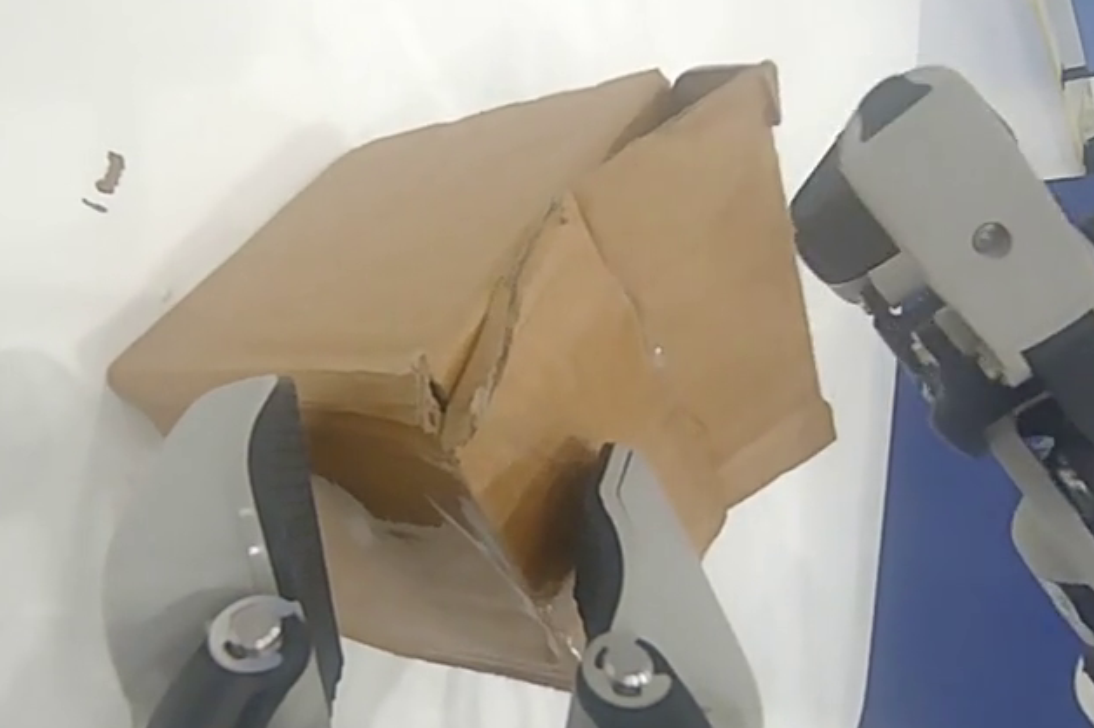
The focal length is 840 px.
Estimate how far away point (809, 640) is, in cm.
44.4
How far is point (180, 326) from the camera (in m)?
0.152
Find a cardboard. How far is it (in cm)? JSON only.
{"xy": [493, 298], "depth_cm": 11.5}
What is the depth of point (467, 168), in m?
0.149
